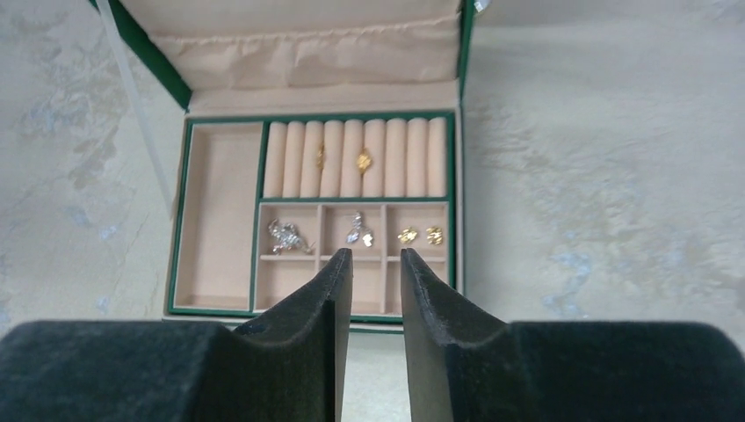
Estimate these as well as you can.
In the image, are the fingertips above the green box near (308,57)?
Nope.
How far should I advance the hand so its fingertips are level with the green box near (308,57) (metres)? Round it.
0.18 metres more.
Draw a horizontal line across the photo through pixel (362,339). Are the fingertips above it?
Yep.
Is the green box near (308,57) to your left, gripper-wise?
Yep
